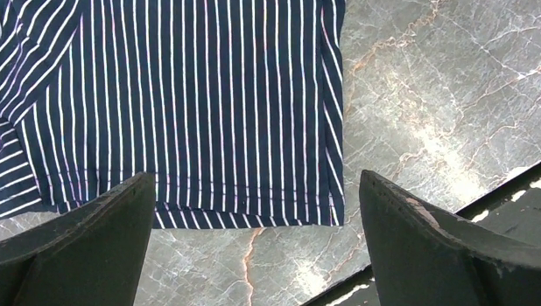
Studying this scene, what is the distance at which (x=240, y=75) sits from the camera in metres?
0.195

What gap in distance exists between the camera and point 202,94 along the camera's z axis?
7.80 inches

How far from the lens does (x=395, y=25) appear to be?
189 mm

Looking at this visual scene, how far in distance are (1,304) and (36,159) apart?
16.2 centimetres

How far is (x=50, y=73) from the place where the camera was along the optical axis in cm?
19.9

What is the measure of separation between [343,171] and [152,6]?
0.133 meters

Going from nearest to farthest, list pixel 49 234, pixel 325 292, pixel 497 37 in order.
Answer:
pixel 49 234 → pixel 497 37 → pixel 325 292

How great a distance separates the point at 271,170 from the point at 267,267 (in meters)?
0.054

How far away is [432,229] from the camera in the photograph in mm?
90

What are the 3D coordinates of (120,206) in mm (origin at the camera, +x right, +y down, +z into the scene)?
(-45, 16, 111)

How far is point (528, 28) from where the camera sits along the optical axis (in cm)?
18.4

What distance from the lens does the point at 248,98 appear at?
0.644 ft

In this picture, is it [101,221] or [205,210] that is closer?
[101,221]

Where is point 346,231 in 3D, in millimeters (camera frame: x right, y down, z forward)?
(40, 41, 205)

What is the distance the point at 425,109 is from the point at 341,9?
6.6 centimetres

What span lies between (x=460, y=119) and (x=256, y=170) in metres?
0.107

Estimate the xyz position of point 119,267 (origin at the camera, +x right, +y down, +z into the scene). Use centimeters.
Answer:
(-4.4, 3.3, 11.1)

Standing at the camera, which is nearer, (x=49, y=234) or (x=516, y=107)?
(x=49, y=234)

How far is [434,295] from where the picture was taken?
0.287 feet

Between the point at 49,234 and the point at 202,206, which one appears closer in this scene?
the point at 49,234

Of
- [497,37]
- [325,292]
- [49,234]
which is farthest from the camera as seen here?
[325,292]

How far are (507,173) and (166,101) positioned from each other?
0.180 meters

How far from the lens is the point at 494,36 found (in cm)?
18.6
